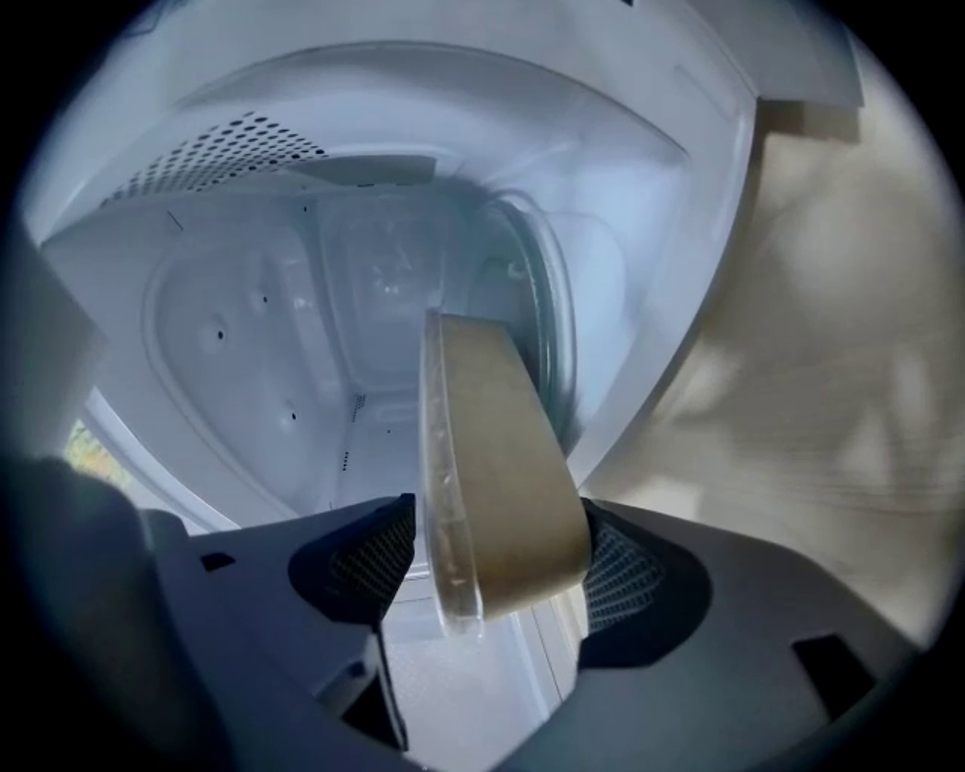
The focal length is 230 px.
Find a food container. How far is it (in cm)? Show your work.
Location: (496, 451)
Endpoints: (420, 477), (559, 446)
Size in pixels = √((559 - 420)² + (477 - 446)²) = 142 px
Actual size ≈ 5.2 cm
Depth = focal length × actual size / size in pixels = 230 × 5.2 / 142 = 8.4 cm
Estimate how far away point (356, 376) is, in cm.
31.4
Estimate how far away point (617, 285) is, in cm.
6.8
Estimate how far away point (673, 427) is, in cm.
8.8
